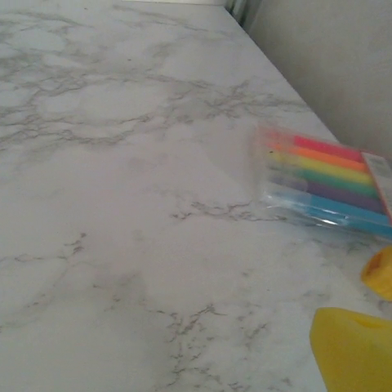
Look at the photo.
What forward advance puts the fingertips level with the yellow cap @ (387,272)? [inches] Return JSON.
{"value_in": 3.5}
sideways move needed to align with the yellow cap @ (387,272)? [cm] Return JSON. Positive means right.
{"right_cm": 14.1}
